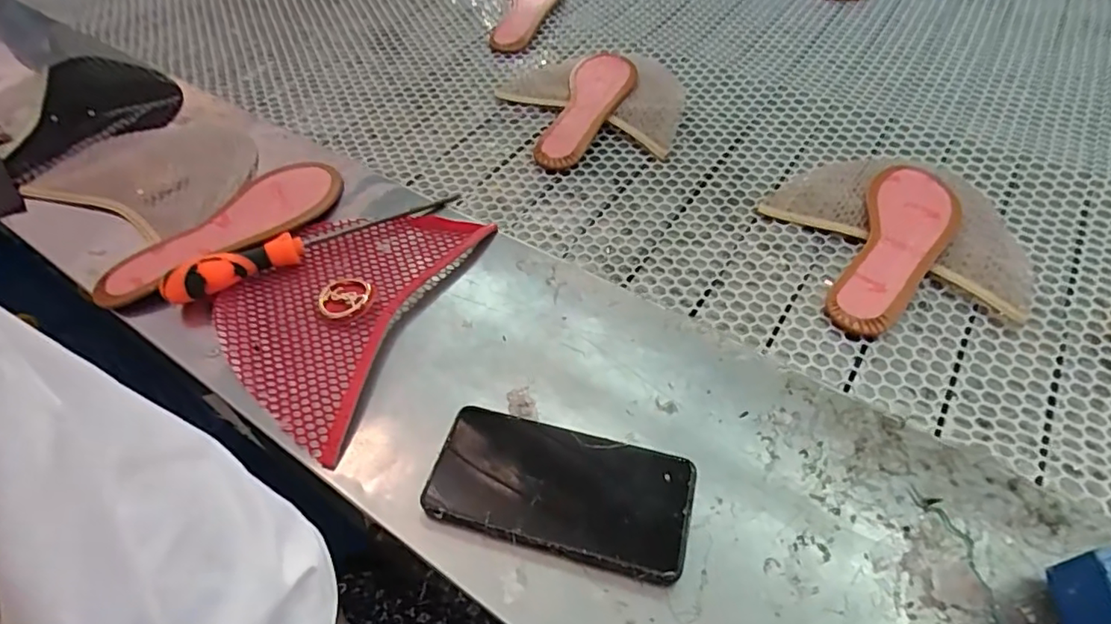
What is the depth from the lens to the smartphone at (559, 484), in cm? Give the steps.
Opposite edges: (435, 463), (689, 525)
Real size parallel to the image plane ~ 16.7 cm
Apparent size = sqrt((689 - 435)**2 + (525 - 463)**2) = 261 px
Focal length ~ 580 px
Distance from the camera = focal length * real size / apparent size = 580 * 16.7 / 261 = 37.1 cm
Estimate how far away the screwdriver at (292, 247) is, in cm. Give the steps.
Opposite edges: (167, 300), (458, 193)
Real size parallel to the image plane ~ 27.1 cm
Apparent size = sqrt((458 - 167)**2 + (300 - 193)**2) = 310 px
Distance from the camera = focal length * real size / apparent size = 580 * 27.1 / 310 = 50.7 cm
